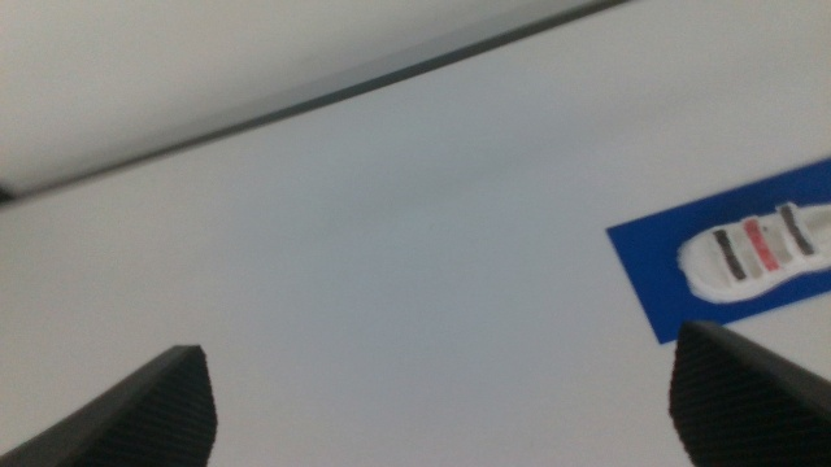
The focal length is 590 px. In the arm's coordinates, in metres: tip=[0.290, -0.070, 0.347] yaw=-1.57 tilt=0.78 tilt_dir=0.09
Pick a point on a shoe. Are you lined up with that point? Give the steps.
Shoe: at (761, 253)
Where the gripper would land if lowered straight down: (476, 451)
Error right in the picture ≈ 0.218 m
Error up in the picture ≈ 0.124 m
Picture right, in the arm's axes = (cos(yaw), sin(yaw)) = (cos(-1.57), sin(-1.57)) = (0.001, -1.000)
Picture up, in the arm's axes = (-sin(yaw), cos(yaw)) = (1.000, 0.001)
Move = error right × picture right + error up × picture up = 0.218 × (0.001, -1.000) + 0.124 × (1.000, 0.001) = (0.124, -0.218) m
Goal = tip + move = (0.290, -0.070) + (0.124, -0.218) = (0.414, -0.288) m
Distance to move = √(0.124² + (-0.218)²) = 0.251 m
Lined up (within 0.02 m)? 0.251 ≥ 0.02, so no
